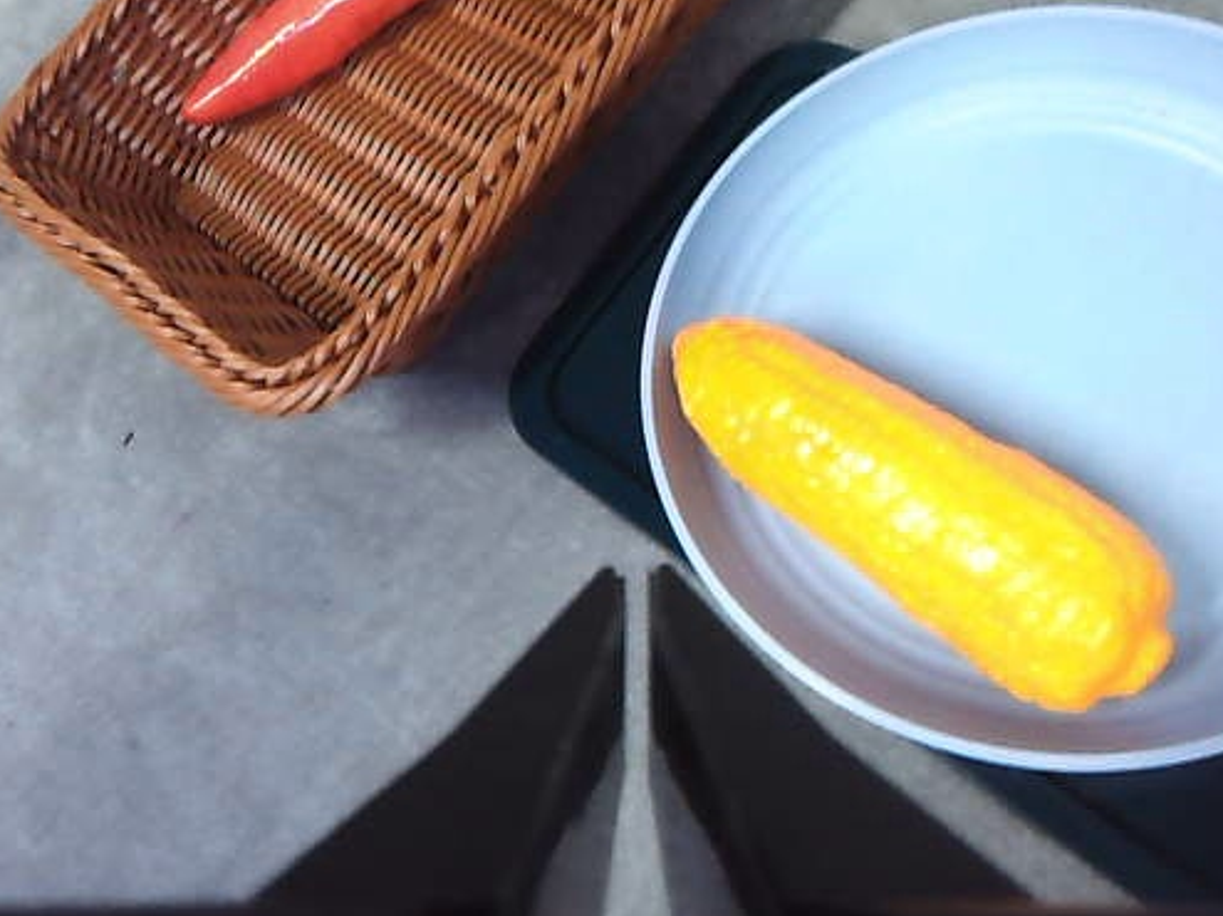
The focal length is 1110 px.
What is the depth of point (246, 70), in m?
0.39
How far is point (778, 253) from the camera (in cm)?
32.8
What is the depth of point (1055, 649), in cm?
23.0
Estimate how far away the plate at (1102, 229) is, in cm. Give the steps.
Physical size ≈ 19.6 cm
Opposite edges: (1022, 11), (1022, 766)
Apparent size = 766 − 11 = 755 px
Depth = focal length × physical size ÷ apparent size = 1110 × 19.6 ÷ 755 = 28.8 cm
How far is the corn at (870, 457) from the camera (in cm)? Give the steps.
Physical size ≈ 13.4 cm
Opposite edges: (693, 324), (1157, 672)
Apparent size = √((1157 − 693)² + (672 − 324)²) = 580 px
Depth = focal length × physical size ÷ apparent size = 1110 × 13.4 ÷ 580 = 25.6 cm
